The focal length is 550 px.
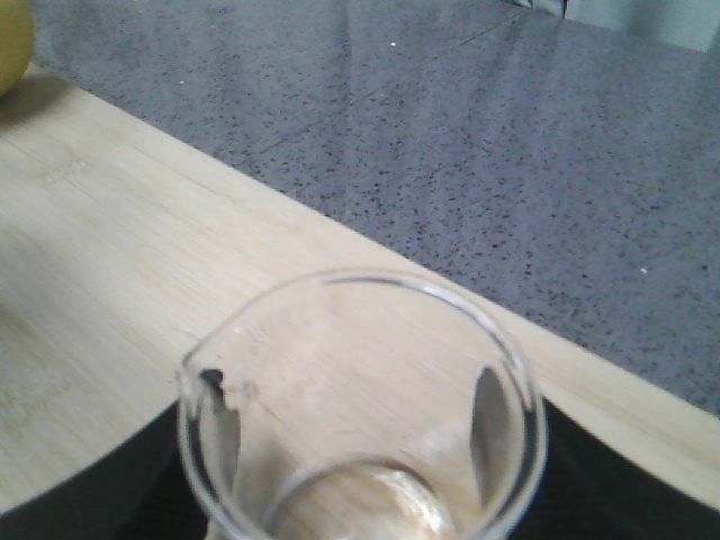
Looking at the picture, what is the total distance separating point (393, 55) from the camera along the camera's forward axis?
371 mm

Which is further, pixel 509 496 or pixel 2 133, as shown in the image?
pixel 2 133

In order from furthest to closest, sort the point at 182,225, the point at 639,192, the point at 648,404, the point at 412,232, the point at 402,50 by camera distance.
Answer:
the point at 402,50
the point at 639,192
the point at 412,232
the point at 182,225
the point at 648,404

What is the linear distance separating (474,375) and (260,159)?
6.44 inches

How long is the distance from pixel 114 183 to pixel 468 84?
0.215m

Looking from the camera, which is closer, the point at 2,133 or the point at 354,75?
the point at 2,133

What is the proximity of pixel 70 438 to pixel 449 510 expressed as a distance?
0.302 feet

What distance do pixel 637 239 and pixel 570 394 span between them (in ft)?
0.353

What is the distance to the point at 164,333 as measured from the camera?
0.529 ft

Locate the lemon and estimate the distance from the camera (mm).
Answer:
(12, 46), 247 mm

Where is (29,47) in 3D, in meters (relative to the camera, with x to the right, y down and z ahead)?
(-0.155, -0.097, 0.257)

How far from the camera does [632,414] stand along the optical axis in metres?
0.141

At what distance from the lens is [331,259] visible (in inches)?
7.32

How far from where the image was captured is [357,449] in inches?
5.23

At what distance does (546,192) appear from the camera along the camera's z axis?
251 millimetres

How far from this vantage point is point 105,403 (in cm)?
14.3

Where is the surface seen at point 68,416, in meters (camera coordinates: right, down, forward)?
(-0.075, 0.040, 0.140)

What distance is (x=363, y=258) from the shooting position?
0.609 ft

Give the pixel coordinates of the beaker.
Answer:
(360,417)
